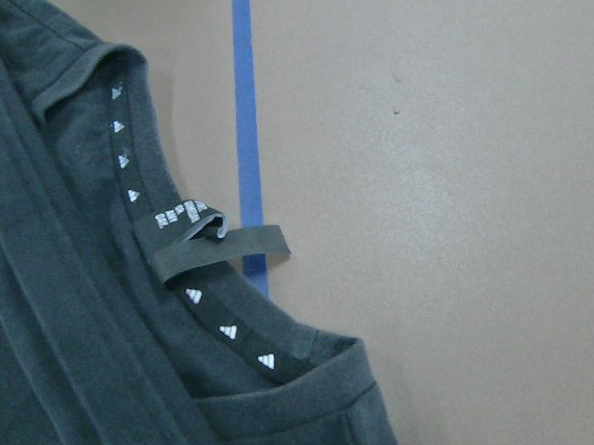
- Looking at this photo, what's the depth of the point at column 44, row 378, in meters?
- roughly 0.171 meters
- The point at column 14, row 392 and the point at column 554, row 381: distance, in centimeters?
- roughly 19.9 centimeters
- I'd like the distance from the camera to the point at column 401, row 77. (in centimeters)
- roughly 24.6 centimeters
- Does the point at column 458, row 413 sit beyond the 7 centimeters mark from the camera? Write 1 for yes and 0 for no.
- 1
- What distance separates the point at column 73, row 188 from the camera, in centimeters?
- roughly 21.5 centimeters
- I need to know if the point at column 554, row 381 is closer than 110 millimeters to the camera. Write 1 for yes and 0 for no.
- 0
